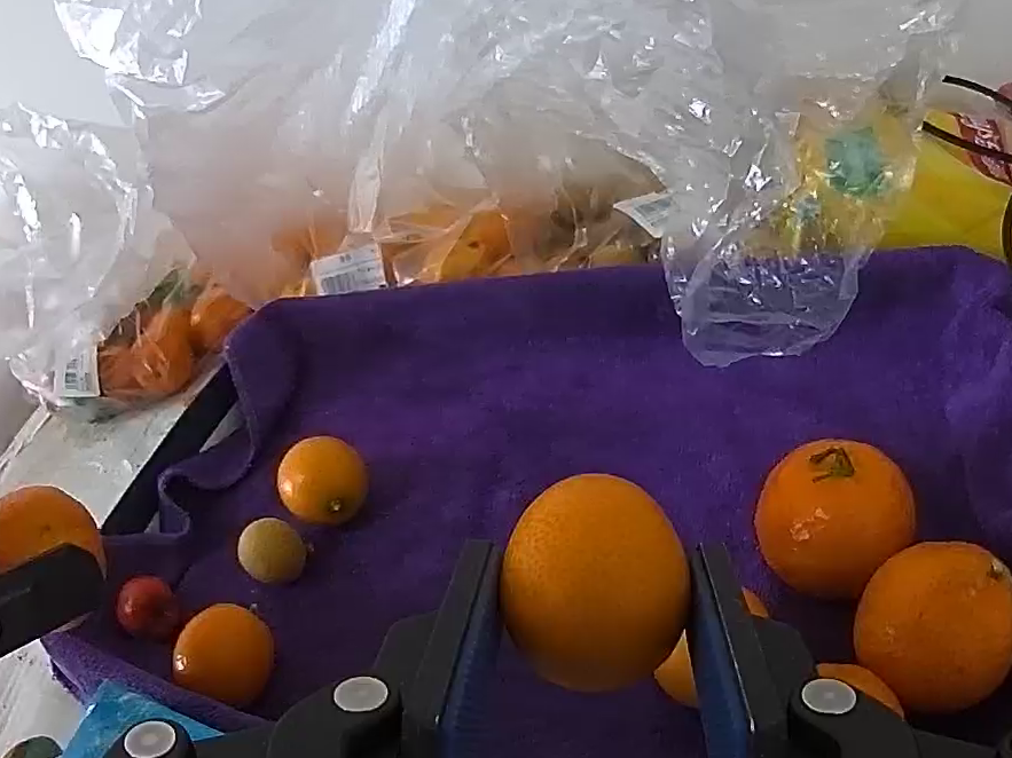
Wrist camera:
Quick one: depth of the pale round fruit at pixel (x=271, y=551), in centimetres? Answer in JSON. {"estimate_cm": 22.5}
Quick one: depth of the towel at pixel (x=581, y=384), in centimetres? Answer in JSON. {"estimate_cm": 28.4}
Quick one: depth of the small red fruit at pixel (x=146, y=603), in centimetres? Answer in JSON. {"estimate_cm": 21.3}
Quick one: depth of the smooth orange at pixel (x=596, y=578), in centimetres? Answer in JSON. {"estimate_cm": 10.3}
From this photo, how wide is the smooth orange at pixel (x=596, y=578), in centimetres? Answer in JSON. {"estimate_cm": 3.0}
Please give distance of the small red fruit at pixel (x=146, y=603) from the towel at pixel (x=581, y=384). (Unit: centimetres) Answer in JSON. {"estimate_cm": 19.3}
